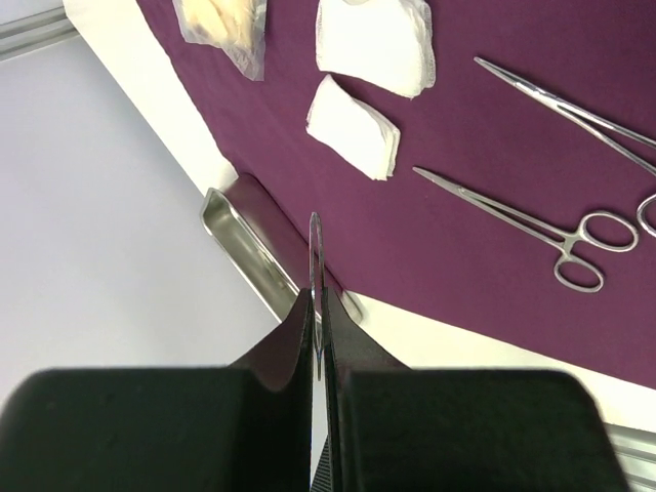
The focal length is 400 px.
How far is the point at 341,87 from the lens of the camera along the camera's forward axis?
0.264 meters

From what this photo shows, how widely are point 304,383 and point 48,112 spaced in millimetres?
717

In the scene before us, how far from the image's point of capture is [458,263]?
0.948ft

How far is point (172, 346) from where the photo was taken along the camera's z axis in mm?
616

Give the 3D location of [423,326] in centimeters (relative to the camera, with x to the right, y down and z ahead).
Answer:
(9.6, 7.9, 38.0)

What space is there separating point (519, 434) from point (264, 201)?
0.424 m

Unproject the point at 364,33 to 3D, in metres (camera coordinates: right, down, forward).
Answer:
(0.022, -0.113, 0.210)

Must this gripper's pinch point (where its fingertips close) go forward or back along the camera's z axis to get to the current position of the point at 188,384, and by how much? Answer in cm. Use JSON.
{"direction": "back", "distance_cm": 11.6}

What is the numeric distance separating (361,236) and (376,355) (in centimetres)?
27.8

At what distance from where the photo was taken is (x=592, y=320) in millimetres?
232

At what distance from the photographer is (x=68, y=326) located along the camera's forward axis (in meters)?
0.563

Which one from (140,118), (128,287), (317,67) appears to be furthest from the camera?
(140,118)

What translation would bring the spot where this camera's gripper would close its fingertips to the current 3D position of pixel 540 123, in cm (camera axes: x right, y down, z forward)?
(10.4, -7.8, 3.8)

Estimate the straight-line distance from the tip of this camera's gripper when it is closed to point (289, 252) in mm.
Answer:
286

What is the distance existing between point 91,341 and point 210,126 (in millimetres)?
368

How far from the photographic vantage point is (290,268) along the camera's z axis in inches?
16.85

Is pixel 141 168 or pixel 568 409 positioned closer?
pixel 568 409

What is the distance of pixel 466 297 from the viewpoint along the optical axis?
0.999 feet

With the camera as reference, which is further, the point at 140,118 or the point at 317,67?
the point at 140,118

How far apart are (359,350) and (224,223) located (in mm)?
509

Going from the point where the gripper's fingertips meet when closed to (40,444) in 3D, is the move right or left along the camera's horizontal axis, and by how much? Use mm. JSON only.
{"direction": "left", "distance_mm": 21}

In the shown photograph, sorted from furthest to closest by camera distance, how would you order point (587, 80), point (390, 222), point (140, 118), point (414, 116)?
point (140, 118) > point (390, 222) > point (414, 116) > point (587, 80)

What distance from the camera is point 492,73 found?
18.9cm

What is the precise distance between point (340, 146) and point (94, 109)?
53.6 centimetres

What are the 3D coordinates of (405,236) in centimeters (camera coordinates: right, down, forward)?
(6.5, -0.6, 31.5)

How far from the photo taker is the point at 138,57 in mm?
486
